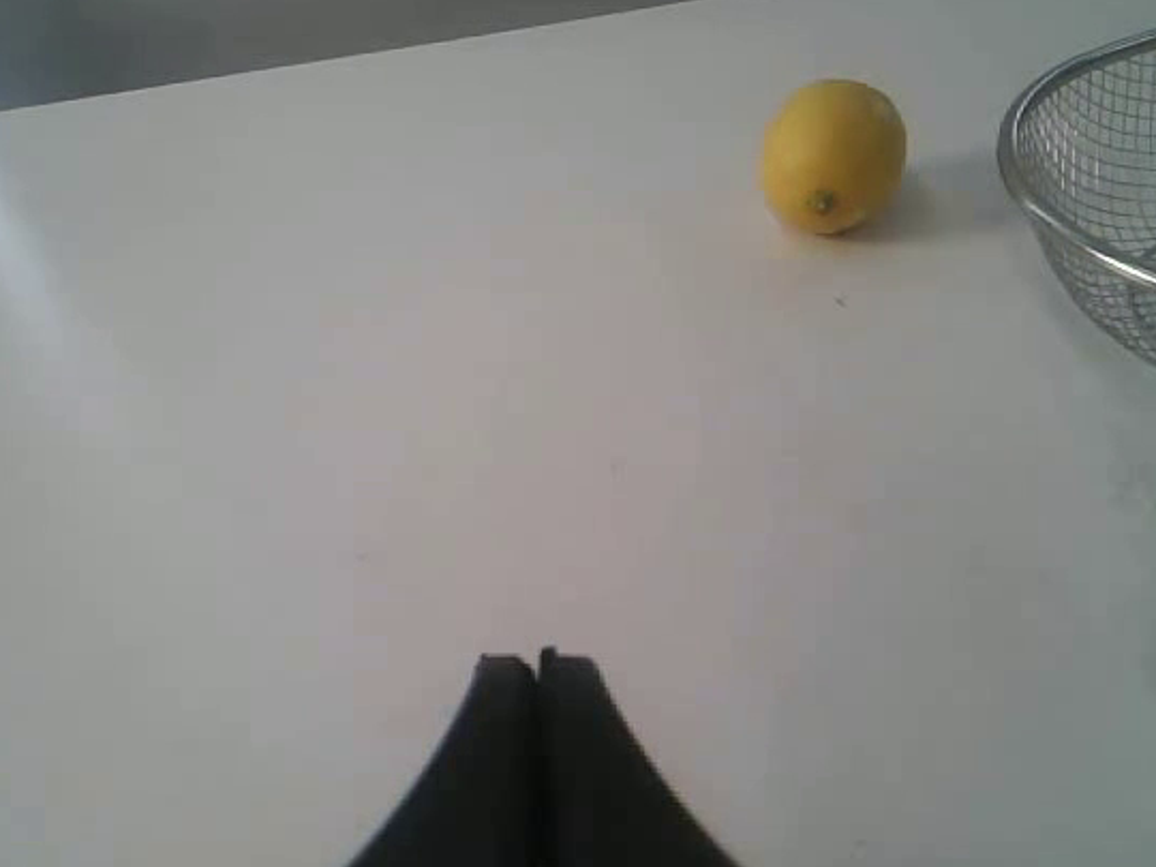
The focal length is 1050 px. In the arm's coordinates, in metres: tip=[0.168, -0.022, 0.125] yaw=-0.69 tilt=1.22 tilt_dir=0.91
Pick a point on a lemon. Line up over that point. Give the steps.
Lemon: at (835, 140)
Spot straight below the gripper: below the picture
Gap right in the picture ≈ 0.111 m
Gap up in the picture ≈ 0.310 m
Picture right, in the arm's axes = (cos(yaw), sin(yaw)) = (cos(-0.69), sin(-0.69)) = (0.771, -0.637)
Picture up, in the arm's axes = (-sin(yaw), cos(yaw)) = (0.637, 0.771)
Move = gap right × picture right + gap up × picture up = 0.111 × (0.771, -0.637) + 0.310 × (0.637, 0.771) = (0.283, 0.168) m
Goal = tip + move = (0.168, -0.022) + (0.283, 0.168) = (0.451, 0.146) m
Length of the move = √(0.283² + 0.168²) = 0.329 m
Already lined up (within 0.02 m)? 0.329 ≥ 0.02, so no
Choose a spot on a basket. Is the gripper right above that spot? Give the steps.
Basket: at (1103, 150)
Spot straight below the gripper: below the picture
Gap right in the picture ≈ 0.208 m
Gap up in the picture ≈ 0.303 m
Picture right, in the arm's axes = (cos(yaw), sin(yaw)) = (cos(-0.69), sin(-0.69)) = (0.771, -0.637)
Picture up, in the arm's axes = (-sin(yaw), cos(yaw)) = (0.637, 0.771)
Move = gap right × picture right + gap up × picture up = 0.208 × (0.771, -0.637) + 0.303 × (0.637, 0.771) = (0.353, 0.101) m
Goal = tip + move = (0.168, -0.022) + (0.353, 0.101) = (0.521, 0.079) m
Length of the move = √(0.353² + 0.101²) = 0.367 m
Lined up (within 0.02 m)? 0.367 ≥ 0.02, so no
